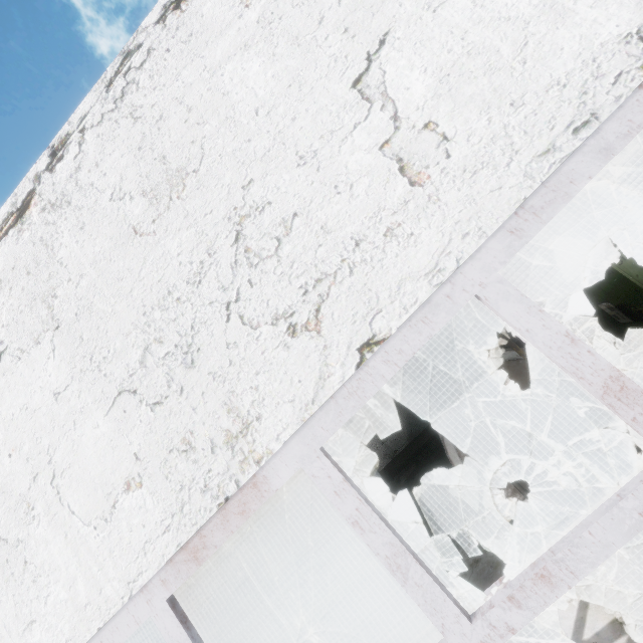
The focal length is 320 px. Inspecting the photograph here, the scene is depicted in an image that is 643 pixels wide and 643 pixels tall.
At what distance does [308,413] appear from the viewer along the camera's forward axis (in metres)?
1.75

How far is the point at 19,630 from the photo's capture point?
209 centimetres

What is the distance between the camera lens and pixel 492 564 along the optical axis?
777 centimetres

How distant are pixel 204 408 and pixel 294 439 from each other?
0.58m

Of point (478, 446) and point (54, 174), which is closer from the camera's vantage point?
point (54, 174)

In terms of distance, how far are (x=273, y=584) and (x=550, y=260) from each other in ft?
64.2

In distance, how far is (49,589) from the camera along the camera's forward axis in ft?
6.77

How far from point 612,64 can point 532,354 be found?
696 centimetres

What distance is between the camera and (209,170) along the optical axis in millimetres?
2047

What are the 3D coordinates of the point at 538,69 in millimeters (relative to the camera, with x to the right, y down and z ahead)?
(1087, -1264, 1614)

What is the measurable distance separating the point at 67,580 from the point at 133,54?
356 cm

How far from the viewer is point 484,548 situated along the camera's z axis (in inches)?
332

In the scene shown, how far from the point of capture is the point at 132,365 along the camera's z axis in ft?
6.76

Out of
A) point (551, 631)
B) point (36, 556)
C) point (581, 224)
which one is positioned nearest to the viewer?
point (36, 556)

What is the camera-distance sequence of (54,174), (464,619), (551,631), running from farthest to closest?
(551,631) → (54,174) → (464,619)

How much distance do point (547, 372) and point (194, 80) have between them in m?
7.79

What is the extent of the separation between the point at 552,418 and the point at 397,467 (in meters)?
11.7

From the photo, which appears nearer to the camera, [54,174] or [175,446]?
[175,446]

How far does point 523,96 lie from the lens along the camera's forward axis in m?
1.62

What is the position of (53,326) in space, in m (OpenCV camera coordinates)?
(-1.88, 0.03, 2.25)

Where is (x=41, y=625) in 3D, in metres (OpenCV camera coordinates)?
(-1.79, 1.94, 2.05)

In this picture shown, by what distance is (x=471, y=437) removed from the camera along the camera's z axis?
23.0 feet

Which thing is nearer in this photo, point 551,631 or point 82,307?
point 82,307
